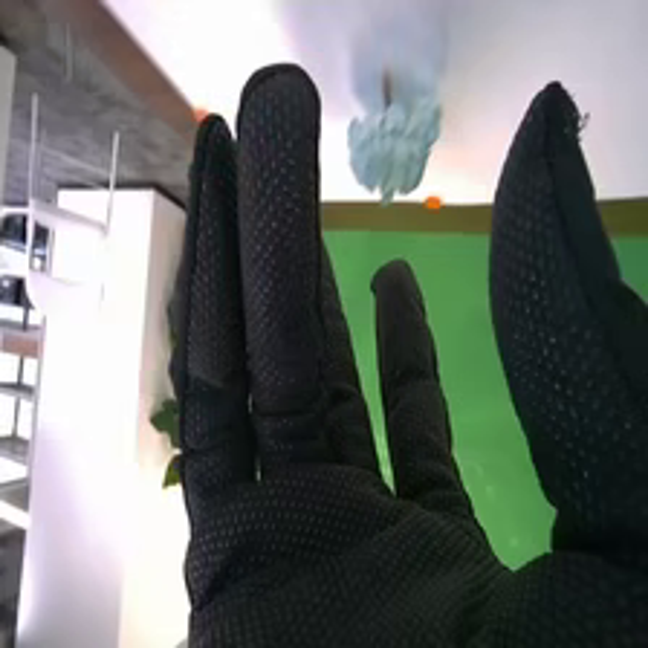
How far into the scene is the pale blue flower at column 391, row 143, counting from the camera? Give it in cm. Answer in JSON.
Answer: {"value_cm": 15}
